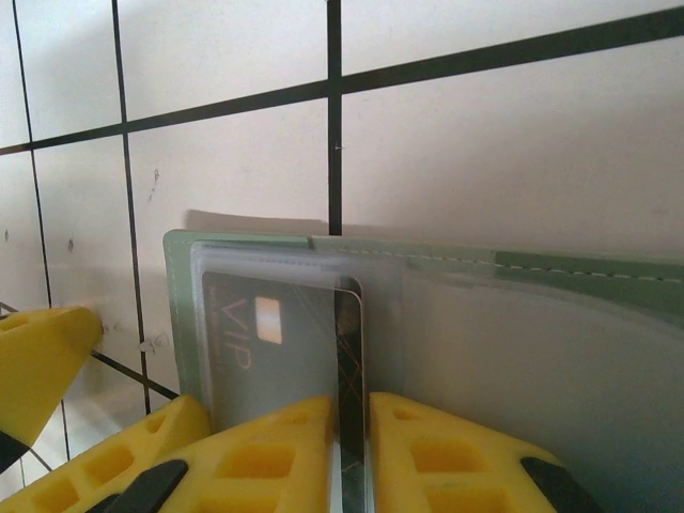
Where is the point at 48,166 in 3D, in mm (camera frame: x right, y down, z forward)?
(-144, -47, 205)

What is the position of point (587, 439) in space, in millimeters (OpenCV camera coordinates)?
(43, 31, 73)

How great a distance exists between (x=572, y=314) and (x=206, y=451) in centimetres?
6.5

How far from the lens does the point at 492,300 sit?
0.263 ft

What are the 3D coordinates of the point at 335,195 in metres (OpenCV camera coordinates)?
(-0.002, -0.016, 0.100)

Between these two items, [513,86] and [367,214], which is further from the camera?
[367,214]

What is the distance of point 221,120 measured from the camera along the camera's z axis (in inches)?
4.78

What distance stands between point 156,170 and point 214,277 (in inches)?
1.98

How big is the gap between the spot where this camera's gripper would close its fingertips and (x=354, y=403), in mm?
7

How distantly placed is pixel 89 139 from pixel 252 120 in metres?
0.10

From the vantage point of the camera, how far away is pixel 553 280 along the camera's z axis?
0.07 m

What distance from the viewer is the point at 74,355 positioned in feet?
0.62

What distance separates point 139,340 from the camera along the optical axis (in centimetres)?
17.1

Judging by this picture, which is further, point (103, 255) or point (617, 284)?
point (103, 255)

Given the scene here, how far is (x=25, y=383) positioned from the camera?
0.18 meters

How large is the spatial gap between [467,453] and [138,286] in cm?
14.1

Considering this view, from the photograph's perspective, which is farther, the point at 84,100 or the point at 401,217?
the point at 84,100

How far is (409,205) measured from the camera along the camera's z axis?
0.09 meters

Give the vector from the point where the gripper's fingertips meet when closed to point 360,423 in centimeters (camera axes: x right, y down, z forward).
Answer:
(0.2, 0.4, 0.7)

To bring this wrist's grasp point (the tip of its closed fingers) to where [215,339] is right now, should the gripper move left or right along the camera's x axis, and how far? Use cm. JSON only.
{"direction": "left", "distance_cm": 4.0}

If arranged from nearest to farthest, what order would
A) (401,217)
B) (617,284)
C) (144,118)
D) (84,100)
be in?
(617,284)
(401,217)
(144,118)
(84,100)

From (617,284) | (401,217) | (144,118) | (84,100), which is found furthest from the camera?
(84,100)

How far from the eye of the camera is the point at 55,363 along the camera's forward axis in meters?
0.18

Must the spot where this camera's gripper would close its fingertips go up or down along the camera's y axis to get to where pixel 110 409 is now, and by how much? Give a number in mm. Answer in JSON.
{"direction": "down", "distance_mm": 36}

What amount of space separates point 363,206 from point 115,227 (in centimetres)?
12.3

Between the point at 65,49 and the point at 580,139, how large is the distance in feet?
0.66

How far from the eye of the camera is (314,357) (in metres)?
0.10
